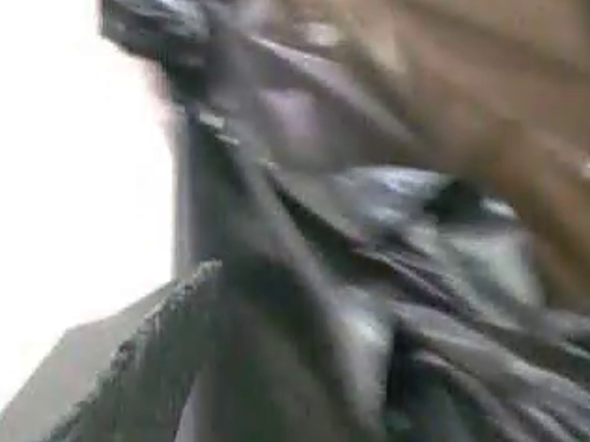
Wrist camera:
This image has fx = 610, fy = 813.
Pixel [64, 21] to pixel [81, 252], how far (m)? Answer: Best guess: 0.072 meters.
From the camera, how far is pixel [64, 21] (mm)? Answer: Close to 273 millimeters.
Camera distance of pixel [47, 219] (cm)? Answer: That's 25.6 centimeters.
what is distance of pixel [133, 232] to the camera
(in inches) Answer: 10.9 inches.
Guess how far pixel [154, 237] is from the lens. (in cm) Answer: I'd estimate 28.1 centimeters.
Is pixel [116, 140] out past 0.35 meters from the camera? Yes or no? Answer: No.
